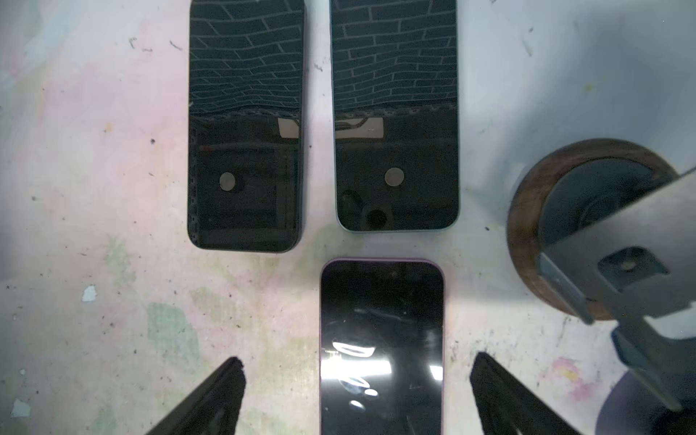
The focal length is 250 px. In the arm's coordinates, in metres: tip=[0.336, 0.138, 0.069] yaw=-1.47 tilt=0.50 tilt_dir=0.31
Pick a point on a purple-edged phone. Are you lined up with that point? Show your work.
Purple-edged phone: pixel (382, 298)
Where the gripper would land: (360, 322)
Offset right in the image ≈ 0.013 m
Offset up in the image ≈ 0.013 m
Image right, in the arm's axes = (cos(yaw), sin(yaw)) = (cos(-1.47), sin(-1.47)) = (0.101, -0.995)
Image up, in the arm's axes = (-sin(yaw), cos(yaw)) = (0.995, 0.101)
Move = offset right × image right + offset up × image up = 0.013 × (0.101, -0.995) + 0.013 × (0.995, 0.101) = (0.014, -0.012) m
Goal = tip + move = (0.336, 0.138) + (0.014, -0.012) = (0.350, 0.126) m
Distance to move = √(0.014² + (-0.012)²) = 0.018 m
Lined up (within 0.02 m)? 0.018 < 0.02, so yes
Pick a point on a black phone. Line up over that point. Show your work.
Black phone: pixel (247, 41)
Where the gripper would land: (360, 322)
Offset right in the image ≈ -0.068 m
Offset up in the image ≈ 0.157 m
Image right, in the arm's axes = (cos(yaw), sin(yaw)) = (cos(-1.47), sin(-1.47)) = (0.101, -0.995)
Image up, in the arm's axes = (-sin(yaw), cos(yaw)) = (0.995, 0.101)
Move = offset right × image right + offset up × image up = -0.068 × (0.101, -0.995) + 0.157 × (0.995, 0.101) = (0.149, 0.084) m
Goal = tip + move = (0.336, 0.138) + (0.149, 0.084) = (0.485, 0.222) m
Distance to move = √(0.149² + 0.084²) = 0.171 m
Lined up already (within 0.02 m)? 0.171 ≥ 0.02, so no
